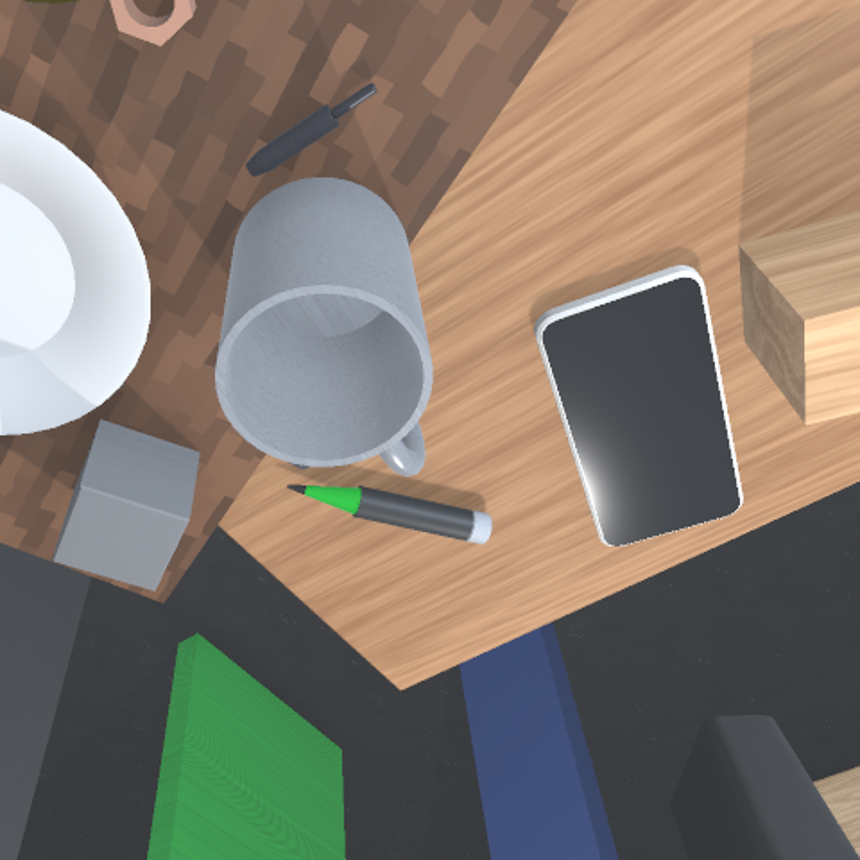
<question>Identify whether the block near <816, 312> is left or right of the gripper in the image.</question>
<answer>Should be right.</answer>
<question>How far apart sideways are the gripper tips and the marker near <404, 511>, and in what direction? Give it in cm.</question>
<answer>Just about 4.9 cm to the right.</answer>
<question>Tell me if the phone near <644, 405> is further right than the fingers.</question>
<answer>Yes.</answer>
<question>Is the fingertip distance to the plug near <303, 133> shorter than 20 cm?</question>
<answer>No.</answer>
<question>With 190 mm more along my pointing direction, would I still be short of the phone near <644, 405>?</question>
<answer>Yes.</answer>
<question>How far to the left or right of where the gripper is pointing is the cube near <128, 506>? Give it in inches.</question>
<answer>2.9 in to the left, roughly.</answer>
